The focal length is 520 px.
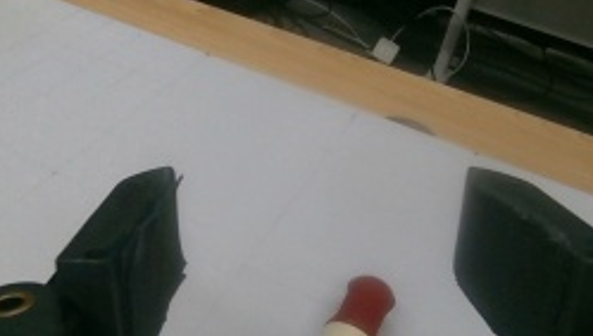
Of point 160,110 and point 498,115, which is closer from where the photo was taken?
point 160,110

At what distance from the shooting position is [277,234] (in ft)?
0.863

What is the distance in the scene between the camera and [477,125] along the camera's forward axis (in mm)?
385

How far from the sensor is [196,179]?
0.286 metres

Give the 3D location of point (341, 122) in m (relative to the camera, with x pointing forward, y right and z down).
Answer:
(0.339, 0.029, -0.029)

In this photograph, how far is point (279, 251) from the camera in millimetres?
255

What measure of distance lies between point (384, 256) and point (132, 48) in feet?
0.792

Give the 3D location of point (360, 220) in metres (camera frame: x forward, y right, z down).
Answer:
(0.277, 0.034, 0.028)

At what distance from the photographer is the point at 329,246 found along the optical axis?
261 mm

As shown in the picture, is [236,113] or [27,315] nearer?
[27,315]

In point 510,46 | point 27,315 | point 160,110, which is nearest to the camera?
point 27,315

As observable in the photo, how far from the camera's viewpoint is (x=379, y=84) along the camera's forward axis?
41.2 cm

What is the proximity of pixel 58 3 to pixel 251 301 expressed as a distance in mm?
320

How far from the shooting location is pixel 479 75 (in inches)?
67.00

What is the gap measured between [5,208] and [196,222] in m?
0.097

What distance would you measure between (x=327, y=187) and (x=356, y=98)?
0.398ft

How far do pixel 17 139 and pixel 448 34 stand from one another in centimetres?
139.9

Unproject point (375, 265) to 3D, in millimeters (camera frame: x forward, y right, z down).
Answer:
(255, 39, 48)

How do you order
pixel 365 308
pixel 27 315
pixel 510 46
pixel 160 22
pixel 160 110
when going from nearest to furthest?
pixel 27 315, pixel 365 308, pixel 160 110, pixel 160 22, pixel 510 46

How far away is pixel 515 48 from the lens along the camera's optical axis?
1807 mm

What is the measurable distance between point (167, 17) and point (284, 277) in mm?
297

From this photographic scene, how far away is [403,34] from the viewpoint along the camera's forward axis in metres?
1.688

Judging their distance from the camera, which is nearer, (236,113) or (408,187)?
(408,187)
